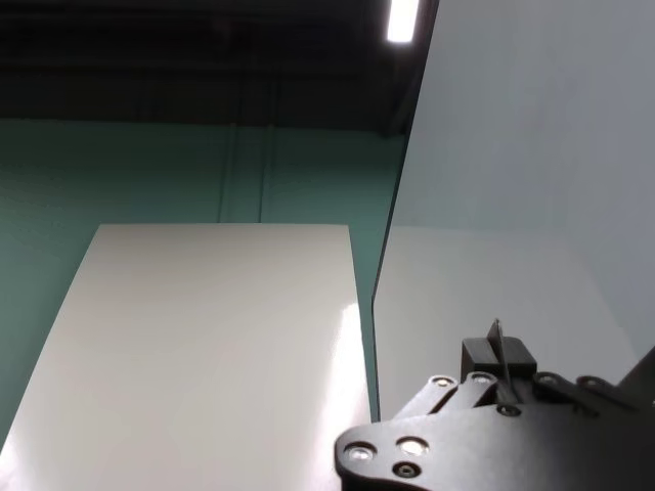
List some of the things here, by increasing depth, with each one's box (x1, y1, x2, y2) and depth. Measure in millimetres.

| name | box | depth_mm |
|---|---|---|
| white panel | [375, 227, 637, 419] | 552 |
| white panel | [0, 225, 368, 491] | 1547 |

